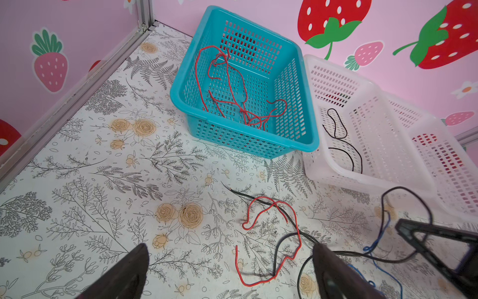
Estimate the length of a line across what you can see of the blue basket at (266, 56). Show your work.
Actual size ≈ 26.4 cm
Edge pixels: (182, 61), (315, 117)
Apparent size = √((315 − 182)² + (117 − 61)²) = 144 px
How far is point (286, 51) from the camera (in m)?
0.47
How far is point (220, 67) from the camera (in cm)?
47.8
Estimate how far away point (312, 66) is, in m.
0.47
